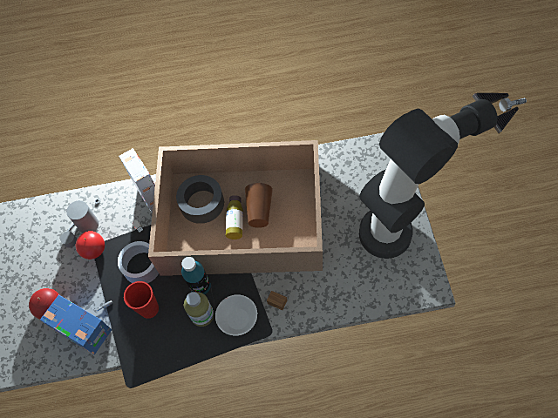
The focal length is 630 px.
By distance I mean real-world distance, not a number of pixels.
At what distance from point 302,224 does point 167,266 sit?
1.153 feet

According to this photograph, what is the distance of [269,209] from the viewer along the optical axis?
1567 millimetres

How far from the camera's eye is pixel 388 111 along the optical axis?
2573 millimetres

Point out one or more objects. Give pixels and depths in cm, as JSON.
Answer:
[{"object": "box", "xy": [76, 324], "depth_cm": 142.3}, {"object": "bowl", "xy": [236, 314], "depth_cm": 148.5}, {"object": "cup", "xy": [139, 298], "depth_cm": 149.1}, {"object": "bottle", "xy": [234, 219], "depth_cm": 155.6}]

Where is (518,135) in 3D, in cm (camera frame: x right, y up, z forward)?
(94.5, 29.1, 247.7)

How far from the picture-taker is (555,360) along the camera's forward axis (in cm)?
207.1

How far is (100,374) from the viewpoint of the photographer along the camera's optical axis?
7.063 ft

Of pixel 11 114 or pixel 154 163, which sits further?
pixel 11 114

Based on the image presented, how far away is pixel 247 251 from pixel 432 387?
98.0cm

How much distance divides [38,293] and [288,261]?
1.943 feet

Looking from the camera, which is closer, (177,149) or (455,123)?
(455,123)

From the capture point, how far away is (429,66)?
266.4 centimetres

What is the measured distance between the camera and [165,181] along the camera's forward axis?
5.204 feet

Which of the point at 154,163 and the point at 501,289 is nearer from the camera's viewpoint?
the point at 501,289

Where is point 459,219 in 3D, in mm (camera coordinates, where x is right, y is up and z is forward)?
(668, -37, 2329)

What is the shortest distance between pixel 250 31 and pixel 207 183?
4.676 feet

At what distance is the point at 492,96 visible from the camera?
1.394m

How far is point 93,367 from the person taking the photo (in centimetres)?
145.7
